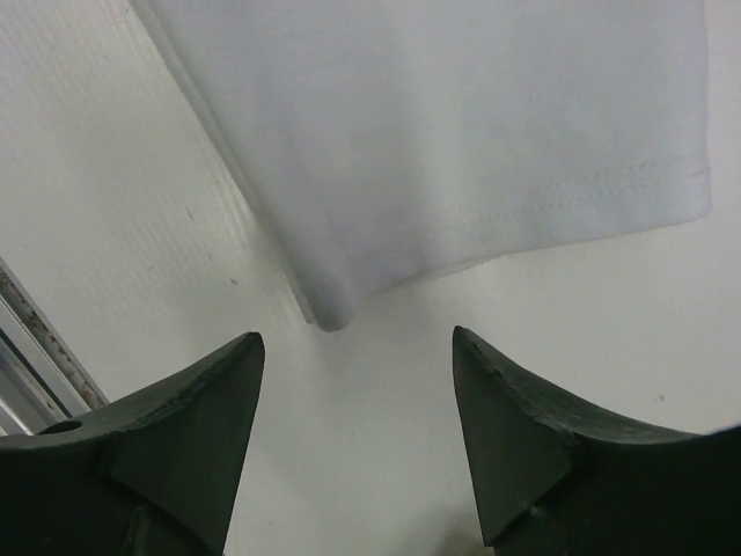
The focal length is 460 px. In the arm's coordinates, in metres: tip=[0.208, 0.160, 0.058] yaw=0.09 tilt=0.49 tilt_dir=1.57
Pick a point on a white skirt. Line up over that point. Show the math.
White skirt: pixel (463, 139)
Where the gripper would land: (355, 296)
Gap right in the picture: about 0.039 m
Gap up in the picture: about 0.060 m
Picture right, in the arm's axes = (cos(yaw), sin(yaw)) = (cos(0.09), sin(0.09)) = (0.996, 0.090)
Picture up, in the arm's axes = (-sin(yaw), cos(yaw)) = (-0.090, 0.996)
Move = gap right * picture right + gap up * picture up = 0.039 * (0.996, 0.090) + 0.060 * (-0.090, 0.996) = (0.033, 0.063) m
Target = tip + move = (0.208, 0.160) + (0.033, 0.063) = (0.241, 0.223) m
Distance to move = sqrt(0.033^2 + 0.063^2) = 0.071 m
Already lined up (within 0.02 m)? 0.071 >= 0.02, so no
